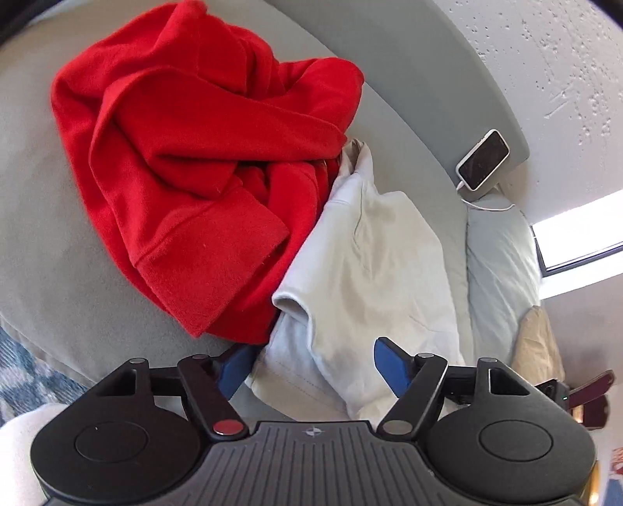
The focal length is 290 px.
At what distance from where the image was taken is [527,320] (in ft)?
1.52

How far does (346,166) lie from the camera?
0.780 ft

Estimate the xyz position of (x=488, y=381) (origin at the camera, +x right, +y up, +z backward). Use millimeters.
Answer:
(53, -33, -72)

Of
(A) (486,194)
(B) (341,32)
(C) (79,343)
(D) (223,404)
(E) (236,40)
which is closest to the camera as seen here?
(D) (223,404)

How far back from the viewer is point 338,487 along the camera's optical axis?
4.2 centimetres

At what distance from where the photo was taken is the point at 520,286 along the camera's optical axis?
0.52m

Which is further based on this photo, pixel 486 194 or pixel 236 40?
pixel 486 194

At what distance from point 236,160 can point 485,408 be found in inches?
6.45

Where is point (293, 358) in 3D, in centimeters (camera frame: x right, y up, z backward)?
(-1.1, -4.2, -13.9)

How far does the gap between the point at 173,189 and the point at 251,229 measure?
0.05m

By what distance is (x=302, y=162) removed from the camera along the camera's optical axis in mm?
195

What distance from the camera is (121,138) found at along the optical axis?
0.10 m

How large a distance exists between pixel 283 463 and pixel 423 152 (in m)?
0.60

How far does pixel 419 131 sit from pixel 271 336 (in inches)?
23.24

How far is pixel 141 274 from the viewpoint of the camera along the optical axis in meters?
0.10

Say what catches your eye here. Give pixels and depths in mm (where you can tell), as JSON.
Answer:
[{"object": "phone", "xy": [482, 159], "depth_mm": 565}, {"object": "crumpled red sweater", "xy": [202, 164], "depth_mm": 137}, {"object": "white sweatshirt", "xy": [369, 252]}, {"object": "grey headboard", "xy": [409, 77], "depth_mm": 479}, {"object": "grey bed", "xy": [35, 202]}]

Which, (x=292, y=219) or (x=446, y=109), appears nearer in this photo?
(x=292, y=219)

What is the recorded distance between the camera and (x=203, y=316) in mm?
115
